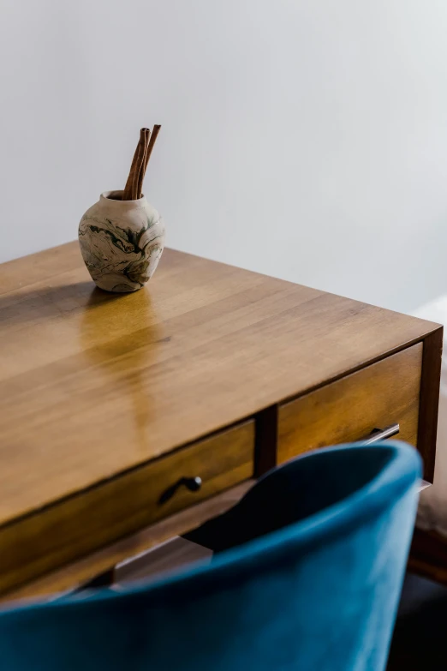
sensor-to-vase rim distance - 1.70 m.
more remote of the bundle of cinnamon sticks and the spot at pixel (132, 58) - The spot at pixel (132, 58).
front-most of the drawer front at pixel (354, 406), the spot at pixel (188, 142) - The drawer front at pixel (354, 406).
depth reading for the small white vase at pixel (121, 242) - 1.67 m.
